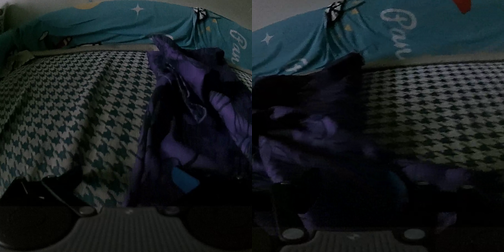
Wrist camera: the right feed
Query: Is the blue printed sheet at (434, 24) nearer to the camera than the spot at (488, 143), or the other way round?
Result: the spot at (488, 143)
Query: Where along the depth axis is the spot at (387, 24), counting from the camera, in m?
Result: 0.451 m
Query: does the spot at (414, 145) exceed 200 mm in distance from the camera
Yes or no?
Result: yes
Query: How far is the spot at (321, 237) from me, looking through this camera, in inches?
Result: 2.1 in
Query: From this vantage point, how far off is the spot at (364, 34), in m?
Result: 0.462 m
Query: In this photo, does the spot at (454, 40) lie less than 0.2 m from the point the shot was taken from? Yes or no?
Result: no
